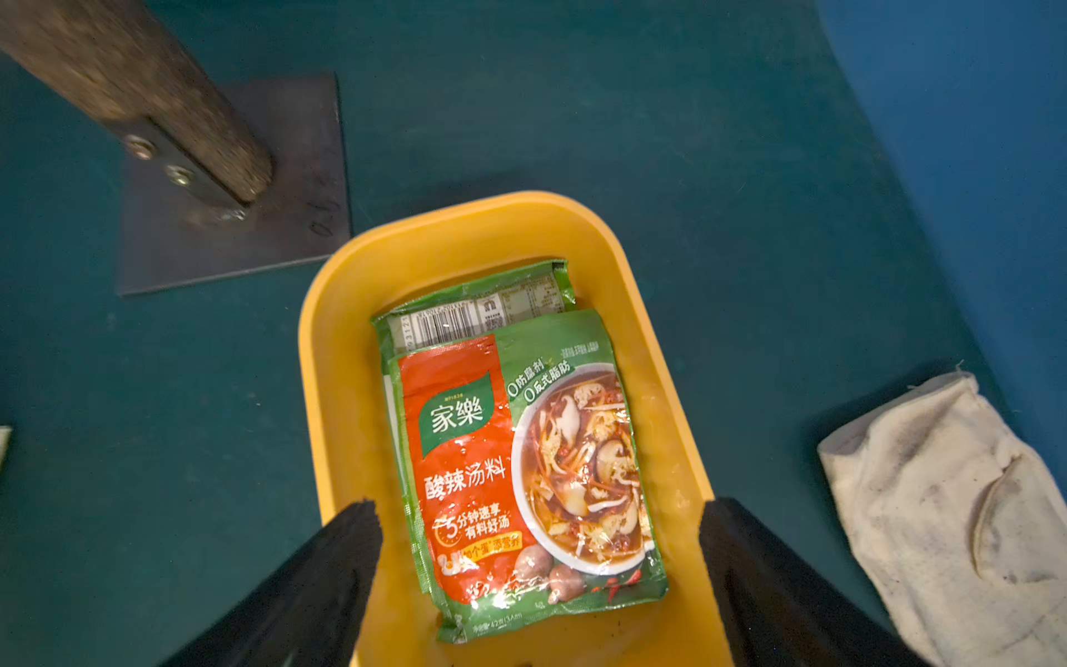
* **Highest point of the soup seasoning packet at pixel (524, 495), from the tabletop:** 0.041 m
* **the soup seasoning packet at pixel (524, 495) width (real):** 0.127 m
